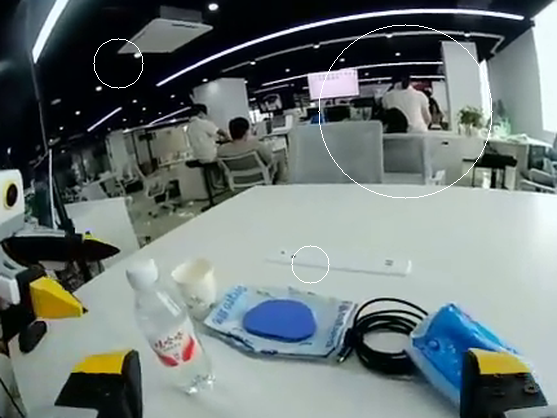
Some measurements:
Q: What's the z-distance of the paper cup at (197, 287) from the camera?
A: 400mm
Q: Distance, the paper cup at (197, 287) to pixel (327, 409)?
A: 261mm
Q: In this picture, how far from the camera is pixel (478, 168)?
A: 2448mm
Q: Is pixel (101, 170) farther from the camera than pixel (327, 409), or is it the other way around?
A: pixel (101, 170)
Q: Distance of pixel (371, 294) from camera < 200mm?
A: no
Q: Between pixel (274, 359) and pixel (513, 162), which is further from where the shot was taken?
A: pixel (513, 162)
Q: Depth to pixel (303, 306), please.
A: 402mm
